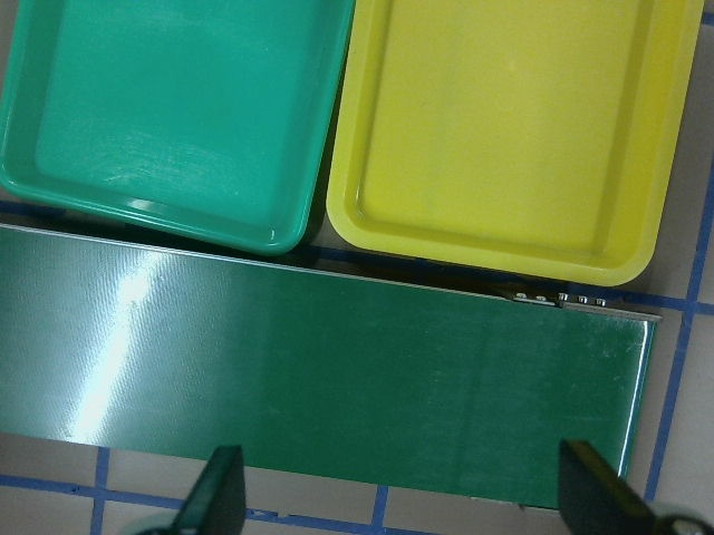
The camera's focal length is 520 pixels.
**Please report the distance between the lens and the spot at (474, 295).**
0.373 m

**The spot at (374, 256) closer than the spot at (281, 390)? Answer yes or no.**
No

**Are the camera and the spot at (372, 224) separated by more than 0.2 m? Answer yes or no.**
Yes

**Tell me how far into the scene the spot at (200, 84) sits, measured from the camera.**
0.423 m

**how far away is the spot at (189, 79) from the camera in this shot**
0.423 m

**Tell me the distance from the camera to the spot at (341, 310).**
0.373 m

